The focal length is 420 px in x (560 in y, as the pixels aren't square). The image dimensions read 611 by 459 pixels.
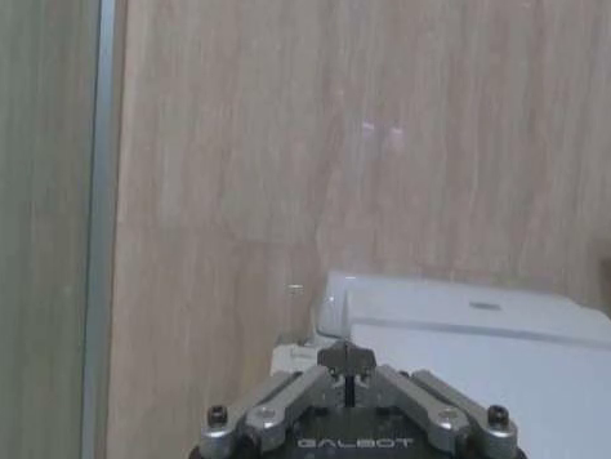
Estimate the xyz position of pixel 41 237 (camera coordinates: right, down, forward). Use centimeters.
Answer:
(-42.6, 1.0, 69.7)

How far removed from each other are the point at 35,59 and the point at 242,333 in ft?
1.60

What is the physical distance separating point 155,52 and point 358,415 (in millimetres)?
729

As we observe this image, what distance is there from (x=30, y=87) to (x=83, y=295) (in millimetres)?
273

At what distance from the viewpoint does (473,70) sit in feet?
2.49

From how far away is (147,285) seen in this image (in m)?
0.78

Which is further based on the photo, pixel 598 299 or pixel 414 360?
pixel 598 299

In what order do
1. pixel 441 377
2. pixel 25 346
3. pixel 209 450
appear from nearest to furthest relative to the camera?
pixel 209 450 → pixel 441 377 → pixel 25 346

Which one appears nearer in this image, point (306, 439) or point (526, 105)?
point (306, 439)

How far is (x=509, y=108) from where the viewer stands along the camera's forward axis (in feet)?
2.51

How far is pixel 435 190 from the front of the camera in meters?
0.78

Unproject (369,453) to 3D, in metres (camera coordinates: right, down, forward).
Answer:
(0.019, 0.048, 0.119)

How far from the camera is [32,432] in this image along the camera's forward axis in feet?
2.35

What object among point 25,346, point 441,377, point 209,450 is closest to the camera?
point 209,450

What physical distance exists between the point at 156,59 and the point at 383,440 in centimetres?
73.9

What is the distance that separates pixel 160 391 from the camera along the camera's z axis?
0.79 m

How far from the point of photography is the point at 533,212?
782 millimetres

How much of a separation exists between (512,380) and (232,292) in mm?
497

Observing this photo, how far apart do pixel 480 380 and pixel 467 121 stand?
0.45m

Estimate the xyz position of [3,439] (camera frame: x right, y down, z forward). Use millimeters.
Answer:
(-534, 278, 767)

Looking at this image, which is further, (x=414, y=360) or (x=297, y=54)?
(x=297, y=54)

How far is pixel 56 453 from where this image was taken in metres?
0.74

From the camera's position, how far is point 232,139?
2.490ft
